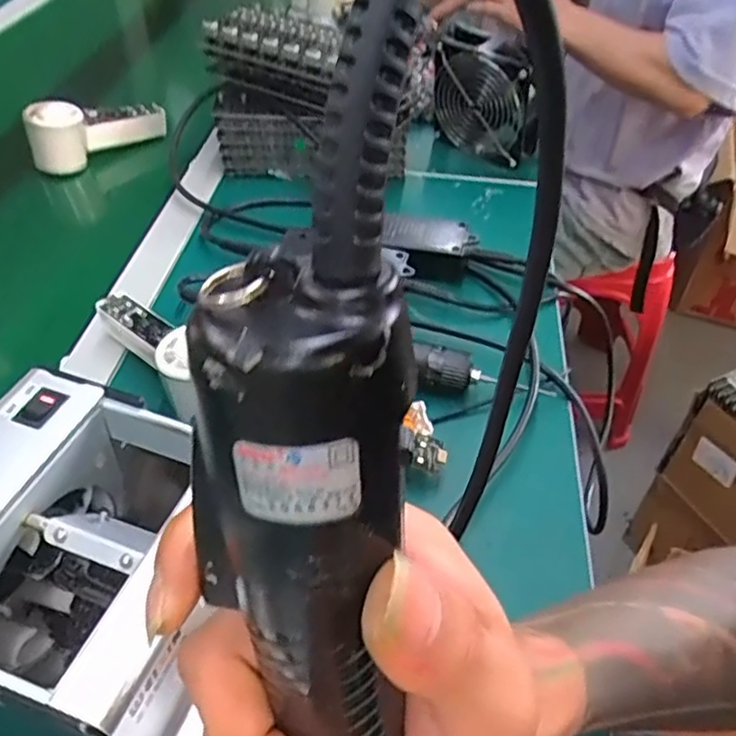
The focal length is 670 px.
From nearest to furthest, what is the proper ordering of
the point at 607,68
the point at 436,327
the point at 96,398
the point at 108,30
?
1. the point at 96,398
2. the point at 436,327
3. the point at 607,68
4. the point at 108,30

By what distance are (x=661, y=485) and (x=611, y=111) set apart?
62.7 centimetres

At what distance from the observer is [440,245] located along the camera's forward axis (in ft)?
1.929

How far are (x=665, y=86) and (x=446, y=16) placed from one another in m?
0.409

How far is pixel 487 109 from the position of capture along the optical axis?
74.3cm

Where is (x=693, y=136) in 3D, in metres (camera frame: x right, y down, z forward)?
(0.466, -0.331, 0.959)

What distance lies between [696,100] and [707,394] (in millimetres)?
423

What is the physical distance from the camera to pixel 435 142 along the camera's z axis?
0.796m

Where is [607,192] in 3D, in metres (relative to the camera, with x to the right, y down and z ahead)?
(0.371, -0.272, 1.037)

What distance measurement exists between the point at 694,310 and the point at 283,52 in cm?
144.2

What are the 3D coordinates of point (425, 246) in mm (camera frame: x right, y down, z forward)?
(51, -107, 591)

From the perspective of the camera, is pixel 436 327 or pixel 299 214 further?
pixel 299 214

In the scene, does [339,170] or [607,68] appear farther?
[607,68]

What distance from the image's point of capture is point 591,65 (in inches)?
34.63

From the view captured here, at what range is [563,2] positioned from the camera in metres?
0.862

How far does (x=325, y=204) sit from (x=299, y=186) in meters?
0.036

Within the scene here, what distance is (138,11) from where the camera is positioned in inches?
63.69

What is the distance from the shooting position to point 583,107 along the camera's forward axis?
96.5 cm

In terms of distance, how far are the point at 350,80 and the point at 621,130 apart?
1.569 feet

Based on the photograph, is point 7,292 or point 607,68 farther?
point 607,68

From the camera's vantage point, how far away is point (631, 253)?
1091 mm

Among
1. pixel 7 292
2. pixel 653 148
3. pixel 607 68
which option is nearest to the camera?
pixel 7 292

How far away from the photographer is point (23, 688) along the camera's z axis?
21.7 centimetres
